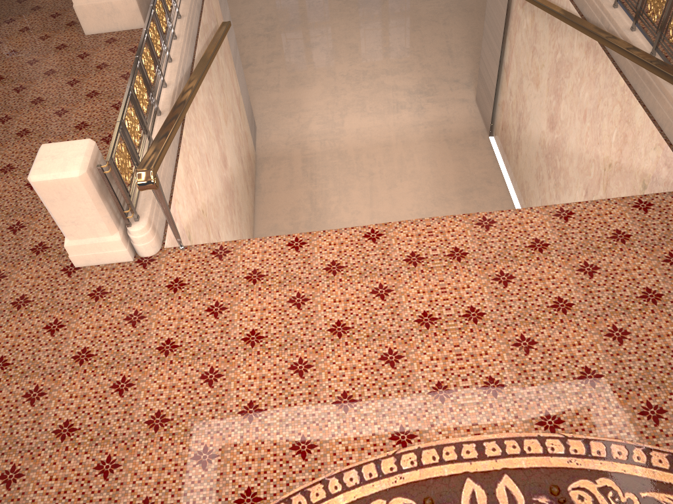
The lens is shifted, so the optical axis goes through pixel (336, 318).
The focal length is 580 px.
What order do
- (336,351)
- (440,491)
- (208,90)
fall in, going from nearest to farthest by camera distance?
(440,491)
(336,351)
(208,90)

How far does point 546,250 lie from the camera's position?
4019mm

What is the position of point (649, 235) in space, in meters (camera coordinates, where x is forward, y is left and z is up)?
(4.01, -2.17, 0.57)

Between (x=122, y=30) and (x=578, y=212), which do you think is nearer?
(x=578, y=212)

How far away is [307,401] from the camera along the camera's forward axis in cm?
347

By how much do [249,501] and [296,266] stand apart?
5.60ft

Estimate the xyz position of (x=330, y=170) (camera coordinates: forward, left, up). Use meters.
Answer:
(9.43, 0.09, 2.41)

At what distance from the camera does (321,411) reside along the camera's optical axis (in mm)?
3415

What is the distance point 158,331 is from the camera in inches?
153

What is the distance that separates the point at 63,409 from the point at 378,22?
11.3 metres

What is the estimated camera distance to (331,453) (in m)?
3.25

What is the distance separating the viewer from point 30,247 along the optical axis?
4516 millimetres

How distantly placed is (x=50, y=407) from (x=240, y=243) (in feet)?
5.58

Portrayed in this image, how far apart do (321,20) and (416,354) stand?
36.7 feet

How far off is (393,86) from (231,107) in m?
4.02

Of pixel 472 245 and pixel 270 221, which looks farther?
pixel 270 221

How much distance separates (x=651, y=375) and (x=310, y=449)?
2.02 meters

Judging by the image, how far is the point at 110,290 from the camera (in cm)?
416

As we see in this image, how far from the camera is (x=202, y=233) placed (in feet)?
18.3

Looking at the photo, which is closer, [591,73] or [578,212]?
[578,212]

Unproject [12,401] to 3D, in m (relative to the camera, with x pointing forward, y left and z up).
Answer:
(3.66, 2.05, -0.53)

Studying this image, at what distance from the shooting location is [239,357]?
370 cm

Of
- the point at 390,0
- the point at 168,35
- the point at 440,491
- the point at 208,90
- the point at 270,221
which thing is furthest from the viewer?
the point at 390,0
